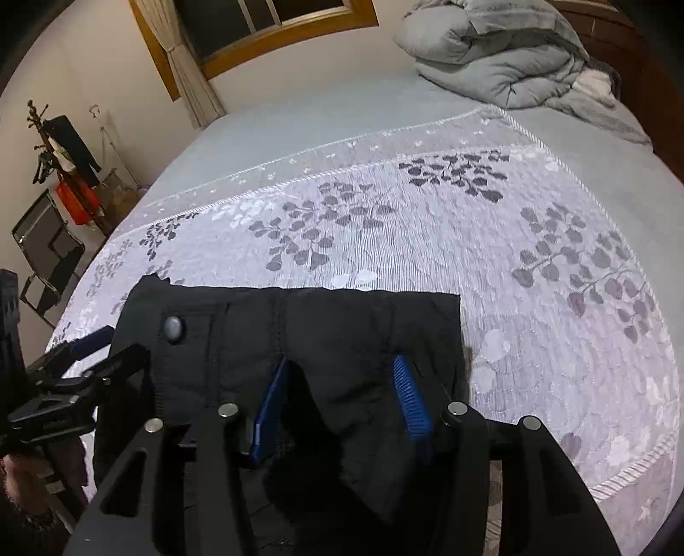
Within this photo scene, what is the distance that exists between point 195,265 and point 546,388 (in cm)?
45.2

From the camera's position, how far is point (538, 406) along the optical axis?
0.137m

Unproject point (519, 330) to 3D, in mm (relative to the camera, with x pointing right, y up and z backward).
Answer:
(144, -31, -176)

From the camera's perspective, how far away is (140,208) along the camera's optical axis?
2.290ft

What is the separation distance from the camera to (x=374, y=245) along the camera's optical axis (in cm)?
28.0

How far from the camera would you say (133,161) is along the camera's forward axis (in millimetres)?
1802

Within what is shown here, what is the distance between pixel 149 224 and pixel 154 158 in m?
2.157

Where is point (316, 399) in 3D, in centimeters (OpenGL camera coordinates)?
(-1.2, -5.1, -11.7)

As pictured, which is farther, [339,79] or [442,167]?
[339,79]

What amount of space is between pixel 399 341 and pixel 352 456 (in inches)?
2.38

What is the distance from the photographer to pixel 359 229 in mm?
305

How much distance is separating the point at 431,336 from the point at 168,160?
278.5 cm

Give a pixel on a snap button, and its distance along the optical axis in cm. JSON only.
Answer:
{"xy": [172, 328], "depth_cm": 14.0}

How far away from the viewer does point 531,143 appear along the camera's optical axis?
1.072 ft

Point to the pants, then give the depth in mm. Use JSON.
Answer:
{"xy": [299, 334], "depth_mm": 132}

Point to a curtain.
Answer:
[184, 69]

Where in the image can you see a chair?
[47, 248]

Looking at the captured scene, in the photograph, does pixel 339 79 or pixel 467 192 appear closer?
pixel 467 192

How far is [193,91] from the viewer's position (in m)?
1.270

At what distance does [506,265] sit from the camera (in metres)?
0.216
